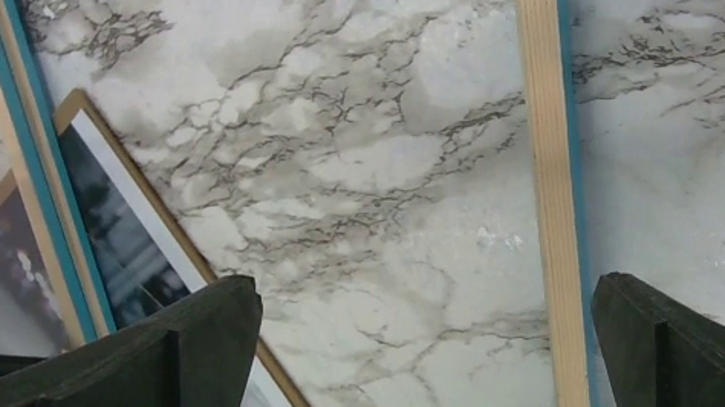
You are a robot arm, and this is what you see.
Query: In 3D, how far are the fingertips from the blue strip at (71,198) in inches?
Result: 13.0 inches
